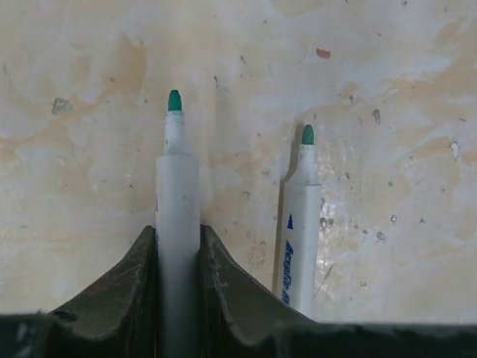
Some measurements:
Measure the gap from the fingertips to the slim white pen barrel @ x=176, y=167.
about 3.3cm

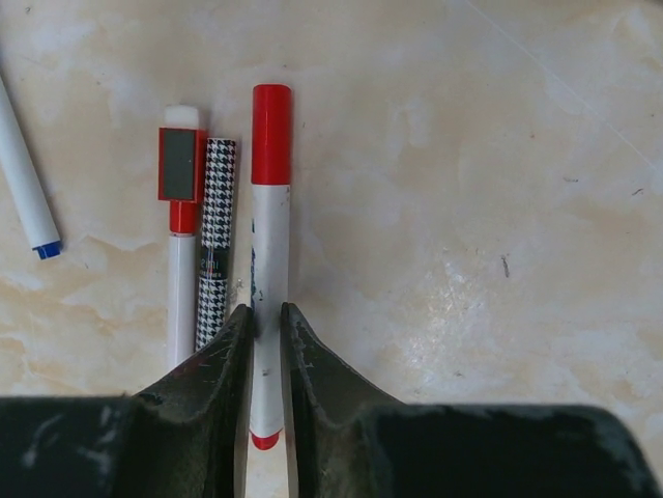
Measure the gap from the fingertips to the red-ended pen @ x=271, y=95.
about 6.9cm

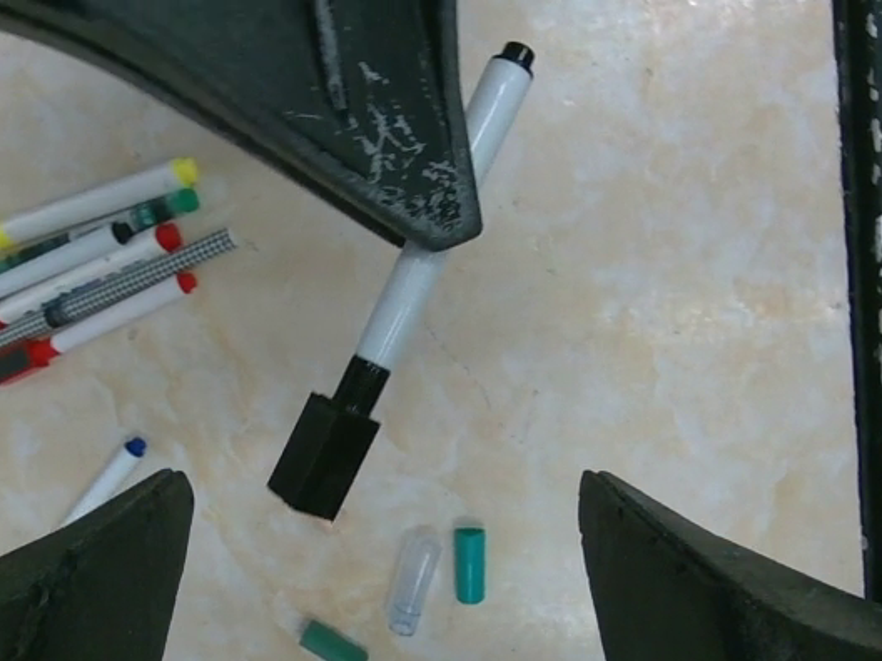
Measure the gap from the fingertips to the blue-ended pen.
about 20.5cm

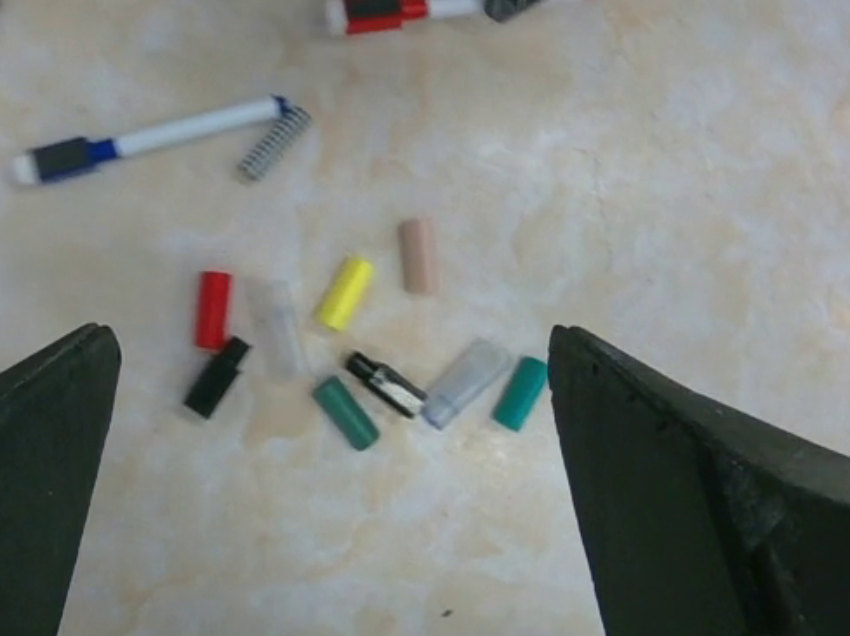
Measure the gap from the fingertips to the small spring.
about 17.8cm

